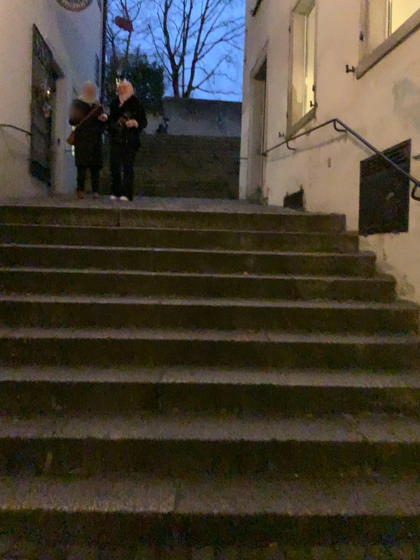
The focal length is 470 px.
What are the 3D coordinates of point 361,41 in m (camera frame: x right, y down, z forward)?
(1.33, -2.03, 4.08)

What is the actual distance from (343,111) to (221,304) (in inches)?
92.0

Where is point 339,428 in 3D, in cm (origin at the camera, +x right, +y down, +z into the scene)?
(63, 75, 226)

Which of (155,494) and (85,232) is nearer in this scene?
(155,494)

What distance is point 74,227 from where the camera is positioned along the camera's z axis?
12.9ft

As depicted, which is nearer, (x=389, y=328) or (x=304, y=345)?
(x=304, y=345)

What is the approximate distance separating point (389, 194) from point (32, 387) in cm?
266

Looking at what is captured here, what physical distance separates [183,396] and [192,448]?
13.2 inches

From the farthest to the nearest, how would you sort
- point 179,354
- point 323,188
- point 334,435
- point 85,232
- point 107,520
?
point 323,188 → point 85,232 → point 179,354 → point 334,435 → point 107,520

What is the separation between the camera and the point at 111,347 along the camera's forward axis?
8.96 feet

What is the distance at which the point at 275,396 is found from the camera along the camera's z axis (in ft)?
8.07

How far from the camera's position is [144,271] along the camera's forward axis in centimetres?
342

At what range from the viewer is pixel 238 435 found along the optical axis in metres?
2.15

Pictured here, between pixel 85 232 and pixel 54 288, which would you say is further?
pixel 85 232

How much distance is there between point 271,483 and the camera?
6.59ft

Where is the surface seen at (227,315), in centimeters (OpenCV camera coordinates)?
(12, 27, 307)

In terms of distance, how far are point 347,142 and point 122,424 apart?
3138mm

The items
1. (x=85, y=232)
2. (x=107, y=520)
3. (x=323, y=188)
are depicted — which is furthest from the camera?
(x=323, y=188)

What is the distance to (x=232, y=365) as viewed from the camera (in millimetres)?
2619

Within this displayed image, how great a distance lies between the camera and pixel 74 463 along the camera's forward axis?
2096mm

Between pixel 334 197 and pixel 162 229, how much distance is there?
1.69 meters

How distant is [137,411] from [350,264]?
2088 mm

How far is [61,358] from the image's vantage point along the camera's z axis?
2662 mm
